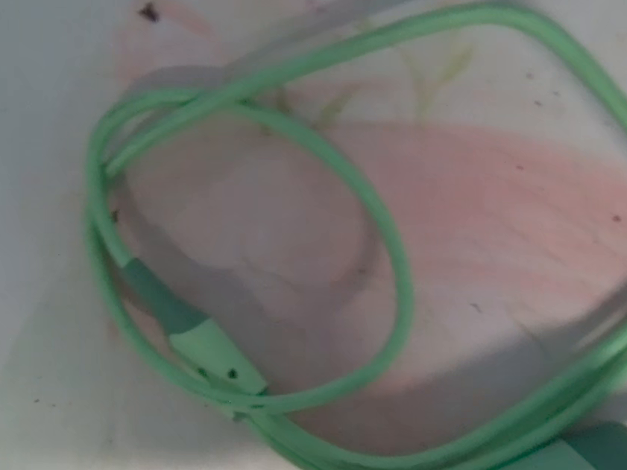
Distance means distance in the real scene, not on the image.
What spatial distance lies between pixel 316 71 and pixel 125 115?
4.4 cm

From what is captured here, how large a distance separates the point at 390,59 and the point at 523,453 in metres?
0.089

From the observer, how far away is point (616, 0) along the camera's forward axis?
11.6cm

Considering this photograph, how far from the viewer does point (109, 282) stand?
0.399 ft

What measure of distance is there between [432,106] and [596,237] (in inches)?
1.82

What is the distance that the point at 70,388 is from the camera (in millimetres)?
123

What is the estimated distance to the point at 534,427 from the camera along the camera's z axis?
0.353ft

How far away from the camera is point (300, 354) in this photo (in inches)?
4.62

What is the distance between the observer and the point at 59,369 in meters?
0.124

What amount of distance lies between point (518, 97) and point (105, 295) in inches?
4.06

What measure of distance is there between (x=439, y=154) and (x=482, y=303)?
0.033 metres

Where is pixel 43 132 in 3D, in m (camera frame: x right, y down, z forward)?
(-0.063, -0.021, 0.128)

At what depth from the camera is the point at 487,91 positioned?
11.7cm

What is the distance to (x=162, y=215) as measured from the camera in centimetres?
12.4

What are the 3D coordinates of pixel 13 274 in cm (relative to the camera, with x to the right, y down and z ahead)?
(-7.3, 1.0, 12.7)

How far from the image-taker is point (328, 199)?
0.119m

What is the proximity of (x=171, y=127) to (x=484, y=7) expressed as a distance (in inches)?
2.85

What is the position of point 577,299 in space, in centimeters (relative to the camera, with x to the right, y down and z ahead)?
(6.1, 1.4, 11.2)
